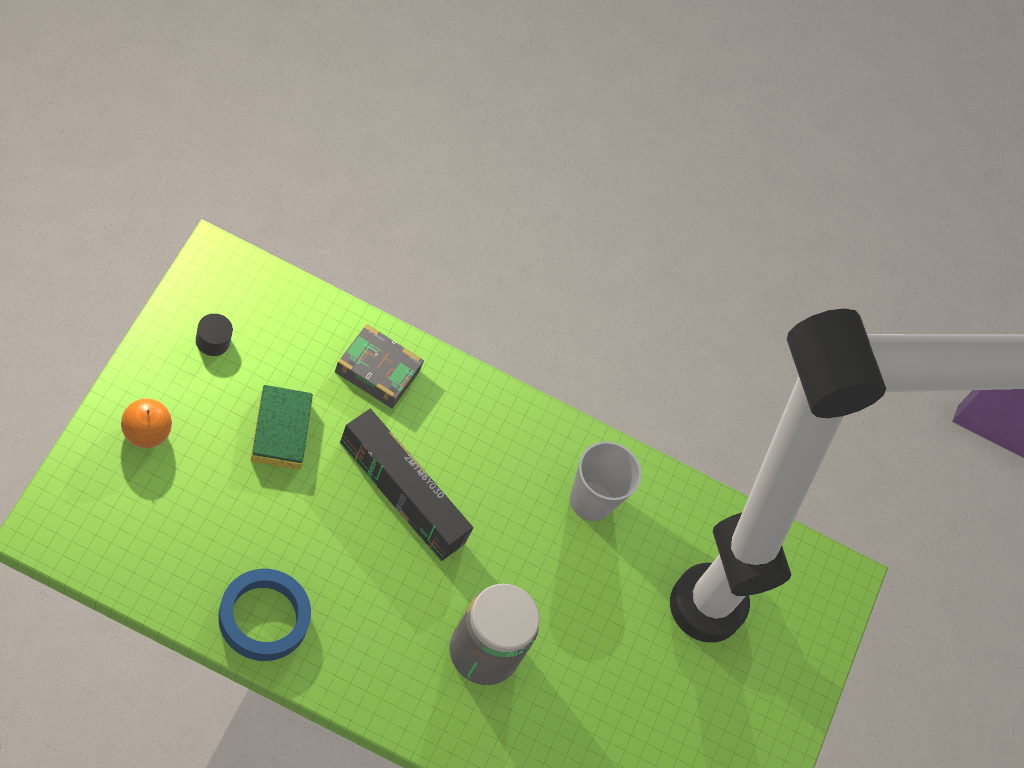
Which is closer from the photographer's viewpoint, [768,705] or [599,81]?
[768,705]

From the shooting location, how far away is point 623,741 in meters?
2.371

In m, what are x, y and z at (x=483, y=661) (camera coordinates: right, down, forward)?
(-0.033, 0.317, 2.297)

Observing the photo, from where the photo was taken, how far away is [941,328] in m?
3.678

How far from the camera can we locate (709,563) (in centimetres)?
246.7

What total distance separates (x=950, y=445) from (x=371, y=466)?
1.478 m

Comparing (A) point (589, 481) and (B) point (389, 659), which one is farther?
(A) point (589, 481)

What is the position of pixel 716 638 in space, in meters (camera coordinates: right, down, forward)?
(0.248, 0.309, 2.439)

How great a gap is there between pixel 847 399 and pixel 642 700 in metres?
0.675

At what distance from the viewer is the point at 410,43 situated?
3.707 meters

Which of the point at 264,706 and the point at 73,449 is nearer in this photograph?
the point at 73,449

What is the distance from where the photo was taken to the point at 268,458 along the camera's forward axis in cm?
241.7

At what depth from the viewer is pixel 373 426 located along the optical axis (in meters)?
2.429

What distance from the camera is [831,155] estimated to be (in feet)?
12.490

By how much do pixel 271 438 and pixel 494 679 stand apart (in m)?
0.396

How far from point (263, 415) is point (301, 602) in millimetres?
244

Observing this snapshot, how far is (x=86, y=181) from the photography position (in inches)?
134.60

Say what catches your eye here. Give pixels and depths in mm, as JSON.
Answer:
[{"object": "box", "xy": [406, 484], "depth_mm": 2403}, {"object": "cup", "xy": [604, 480], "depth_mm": 2507}]
